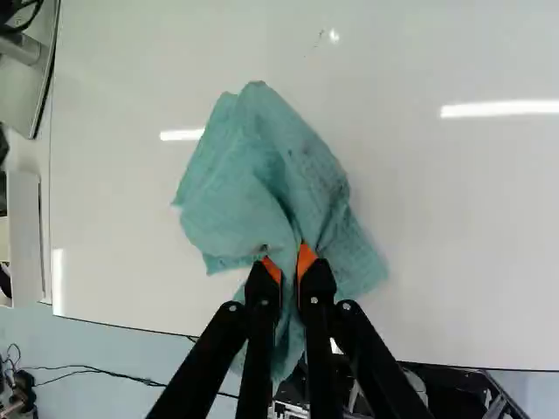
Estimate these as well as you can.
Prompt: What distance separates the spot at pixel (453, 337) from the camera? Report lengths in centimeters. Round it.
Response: 18 centimetres.

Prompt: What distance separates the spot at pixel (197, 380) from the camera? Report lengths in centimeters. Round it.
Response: 9 centimetres.

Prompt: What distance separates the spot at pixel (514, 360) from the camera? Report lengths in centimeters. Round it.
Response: 17 centimetres.

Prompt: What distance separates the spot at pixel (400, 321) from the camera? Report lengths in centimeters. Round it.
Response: 19 centimetres.

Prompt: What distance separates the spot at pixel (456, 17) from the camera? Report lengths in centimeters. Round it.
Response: 18 centimetres.

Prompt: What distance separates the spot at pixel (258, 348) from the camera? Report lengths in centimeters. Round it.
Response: 10 centimetres.

